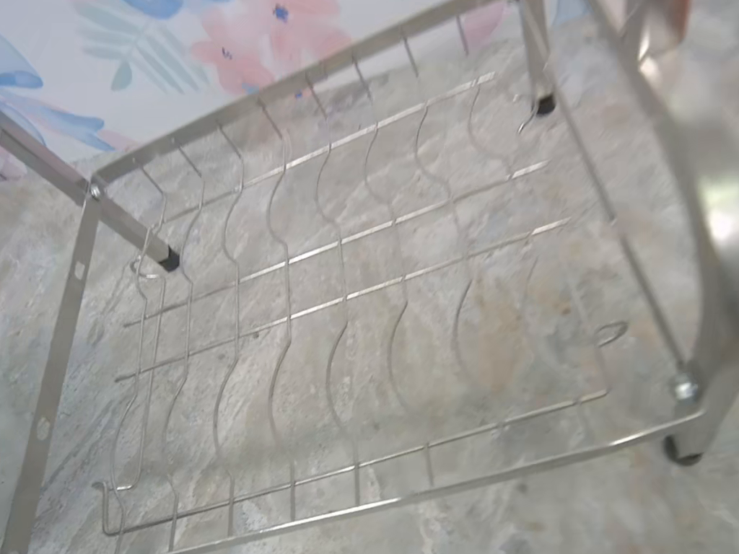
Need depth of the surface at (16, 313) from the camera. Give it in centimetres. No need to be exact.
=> Around 48 centimetres.
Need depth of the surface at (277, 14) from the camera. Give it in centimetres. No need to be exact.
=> Around 43 centimetres.
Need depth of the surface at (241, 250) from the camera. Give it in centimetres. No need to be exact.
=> Around 40 centimetres.
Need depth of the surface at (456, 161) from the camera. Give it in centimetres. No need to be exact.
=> Around 36 centimetres.
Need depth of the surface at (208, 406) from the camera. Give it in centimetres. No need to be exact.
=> Around 33 centimetres.
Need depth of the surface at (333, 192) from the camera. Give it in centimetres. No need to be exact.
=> Around 39 centimetres.
